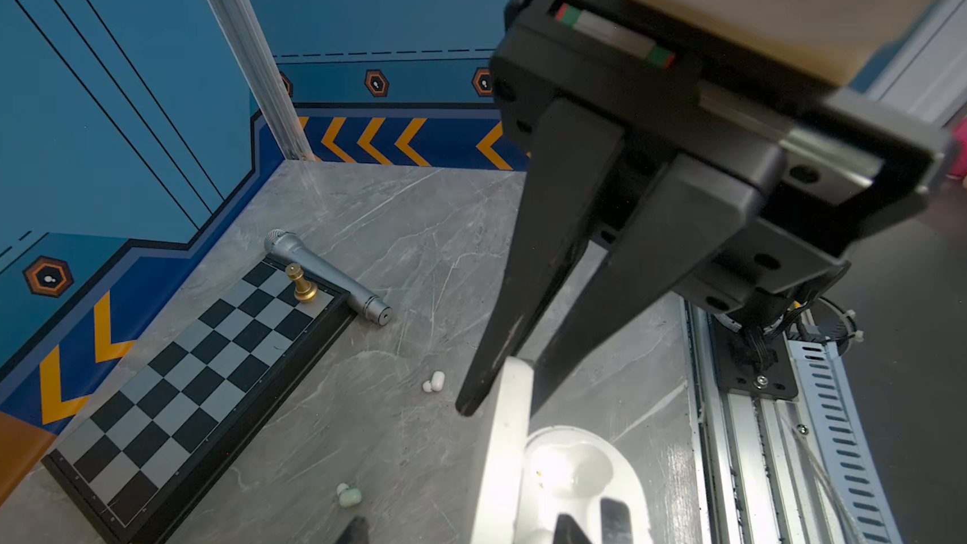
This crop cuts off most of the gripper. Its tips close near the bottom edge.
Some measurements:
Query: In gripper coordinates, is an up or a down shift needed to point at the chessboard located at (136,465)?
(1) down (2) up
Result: (1) down
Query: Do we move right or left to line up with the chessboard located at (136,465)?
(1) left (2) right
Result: (1) left
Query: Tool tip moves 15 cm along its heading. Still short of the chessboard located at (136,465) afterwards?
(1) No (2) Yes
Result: (2) Yes
